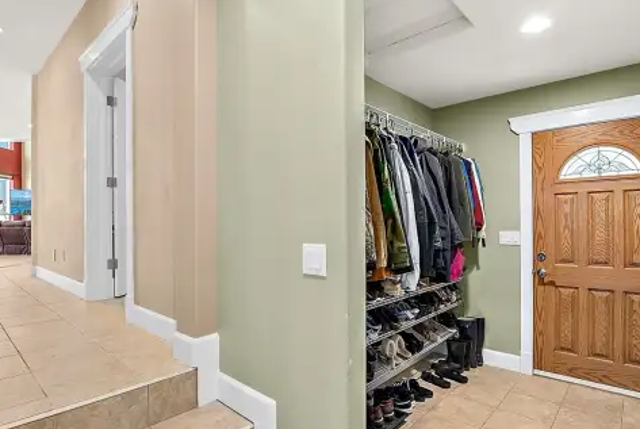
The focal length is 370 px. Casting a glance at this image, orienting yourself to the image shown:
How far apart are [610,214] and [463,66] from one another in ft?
5.19

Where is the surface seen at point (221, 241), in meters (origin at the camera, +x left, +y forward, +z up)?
(0.46, 1.71, -0.13)

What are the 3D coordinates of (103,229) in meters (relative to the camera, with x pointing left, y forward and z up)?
(1.79, 3.03, -0.13)

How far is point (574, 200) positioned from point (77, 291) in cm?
421

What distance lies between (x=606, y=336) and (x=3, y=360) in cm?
387

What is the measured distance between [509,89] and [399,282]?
213 centimetres

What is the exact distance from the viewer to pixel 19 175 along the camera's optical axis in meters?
11.7

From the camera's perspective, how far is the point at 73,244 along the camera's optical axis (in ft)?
10.7

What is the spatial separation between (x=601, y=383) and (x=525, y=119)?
2.18 meters

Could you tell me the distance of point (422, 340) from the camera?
2.71 meters

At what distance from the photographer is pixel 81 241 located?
123 inches

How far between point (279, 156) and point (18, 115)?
6.85 m

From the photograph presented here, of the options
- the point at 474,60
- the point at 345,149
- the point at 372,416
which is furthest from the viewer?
the point at 474,60

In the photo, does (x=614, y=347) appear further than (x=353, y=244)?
Yes

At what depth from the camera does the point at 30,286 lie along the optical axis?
3645 mm

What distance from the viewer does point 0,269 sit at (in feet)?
16.0

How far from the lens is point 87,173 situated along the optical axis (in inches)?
116

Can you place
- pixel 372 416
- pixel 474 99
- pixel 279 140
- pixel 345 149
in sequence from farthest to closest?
1. pixel 474 99
2. pixel 372 416
3. pixel 279 140
4. pixel 345 149

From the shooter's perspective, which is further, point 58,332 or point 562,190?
point 562,190

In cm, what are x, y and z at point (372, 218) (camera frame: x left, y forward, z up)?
(-26, 184, -2)

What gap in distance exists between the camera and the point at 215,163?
1733mm

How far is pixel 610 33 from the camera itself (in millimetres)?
2299

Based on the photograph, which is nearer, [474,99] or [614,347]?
[614,347]
